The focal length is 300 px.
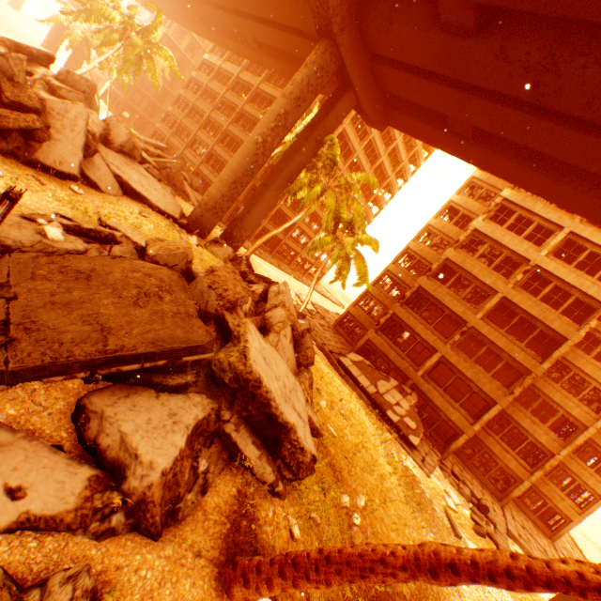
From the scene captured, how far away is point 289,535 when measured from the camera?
18.7 feet

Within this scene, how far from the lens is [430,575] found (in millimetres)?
3557

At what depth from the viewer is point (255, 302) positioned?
524 inches

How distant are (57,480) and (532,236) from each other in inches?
1249

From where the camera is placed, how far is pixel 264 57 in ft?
97.1

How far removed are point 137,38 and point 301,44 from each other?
14606 mm

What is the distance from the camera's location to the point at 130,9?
84.6 feet

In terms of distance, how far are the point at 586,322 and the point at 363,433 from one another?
1755 cm

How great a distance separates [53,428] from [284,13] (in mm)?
27260

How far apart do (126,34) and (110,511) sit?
3656cm

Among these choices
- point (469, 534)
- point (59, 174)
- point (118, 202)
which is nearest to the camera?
point (59, 174)

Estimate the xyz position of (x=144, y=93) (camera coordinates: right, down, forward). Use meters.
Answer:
(-26.94, -35.68, 51.78)

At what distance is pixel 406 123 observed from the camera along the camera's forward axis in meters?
20.9

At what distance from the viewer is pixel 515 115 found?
13.8 metres

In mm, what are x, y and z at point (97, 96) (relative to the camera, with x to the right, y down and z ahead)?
(-26280, -26402, 38844)

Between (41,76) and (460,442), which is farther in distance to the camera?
(460,442)

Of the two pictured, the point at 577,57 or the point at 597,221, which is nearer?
the point at 577,57

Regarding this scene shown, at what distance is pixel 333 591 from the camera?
21.7 feet

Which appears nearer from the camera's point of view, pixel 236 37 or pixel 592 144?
pixel 592 144

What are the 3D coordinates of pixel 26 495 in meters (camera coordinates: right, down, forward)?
(-3.13, 2.23, 3.44)

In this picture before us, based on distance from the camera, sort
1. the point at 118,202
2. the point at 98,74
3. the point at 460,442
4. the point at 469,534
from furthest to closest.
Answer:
the point at 98,74 → the point at 460,442 → the point at 469,534 → the point at 118,202

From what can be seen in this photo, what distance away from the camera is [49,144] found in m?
11.2

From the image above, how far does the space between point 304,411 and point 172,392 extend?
3.13 meters
